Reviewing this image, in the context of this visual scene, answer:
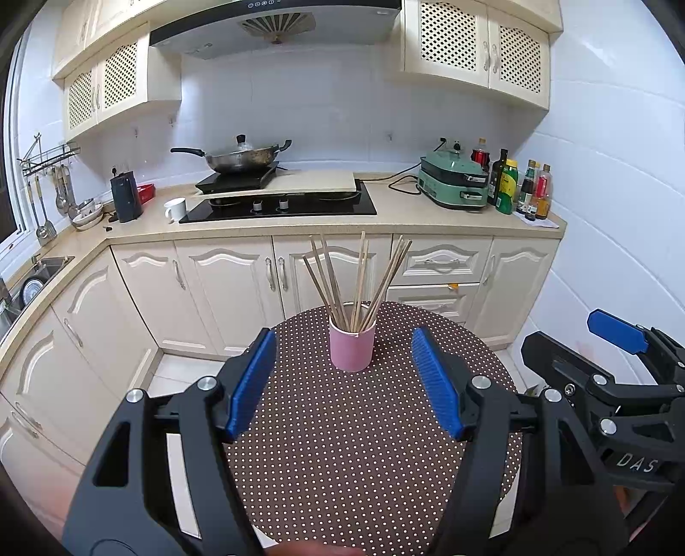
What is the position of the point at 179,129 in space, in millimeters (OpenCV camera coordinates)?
(-881, -722, 1078)

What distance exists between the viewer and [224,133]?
1126 mm

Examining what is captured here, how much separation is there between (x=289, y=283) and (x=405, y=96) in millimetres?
1024

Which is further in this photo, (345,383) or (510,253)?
(510,253)

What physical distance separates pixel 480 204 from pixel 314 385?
888 millimetres

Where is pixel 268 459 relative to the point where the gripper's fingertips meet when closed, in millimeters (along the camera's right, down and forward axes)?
(-113, 258, 173)

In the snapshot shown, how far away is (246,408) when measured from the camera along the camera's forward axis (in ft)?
0.256

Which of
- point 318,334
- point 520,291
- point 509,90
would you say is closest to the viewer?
point 318,334

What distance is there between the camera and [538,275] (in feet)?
3.204

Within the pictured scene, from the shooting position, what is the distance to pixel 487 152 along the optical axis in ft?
3.484

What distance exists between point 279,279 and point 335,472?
715 millimetres

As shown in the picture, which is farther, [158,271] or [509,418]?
[158,271]

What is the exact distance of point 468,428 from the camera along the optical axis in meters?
0.058

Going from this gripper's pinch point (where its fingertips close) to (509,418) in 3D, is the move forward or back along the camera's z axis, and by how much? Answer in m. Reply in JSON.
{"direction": "back", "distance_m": 0.076}

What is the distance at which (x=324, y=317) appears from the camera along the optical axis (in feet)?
1.921

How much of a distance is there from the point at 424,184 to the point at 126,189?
4.381 ft

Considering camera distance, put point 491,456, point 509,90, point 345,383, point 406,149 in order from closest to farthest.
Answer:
point 491,456 → point 345,383 → point 509,90 → point 406,149

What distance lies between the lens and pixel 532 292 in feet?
3.377

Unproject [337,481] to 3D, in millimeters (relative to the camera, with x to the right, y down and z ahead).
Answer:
(-9, 307, 280)

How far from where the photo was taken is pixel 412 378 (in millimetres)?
443

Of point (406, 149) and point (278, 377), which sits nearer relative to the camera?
point (278, 377)

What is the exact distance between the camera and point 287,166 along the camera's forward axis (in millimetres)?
1240

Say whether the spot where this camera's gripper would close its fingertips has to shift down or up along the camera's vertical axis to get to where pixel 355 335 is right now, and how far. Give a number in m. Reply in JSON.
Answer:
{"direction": "down", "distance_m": 0.075}

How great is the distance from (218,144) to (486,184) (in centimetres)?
126.4

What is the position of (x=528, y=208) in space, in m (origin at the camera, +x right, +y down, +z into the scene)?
(0.796, -0.241, 0.922)

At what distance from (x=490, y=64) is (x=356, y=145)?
76.3 cm

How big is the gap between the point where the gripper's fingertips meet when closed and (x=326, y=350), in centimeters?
39.7
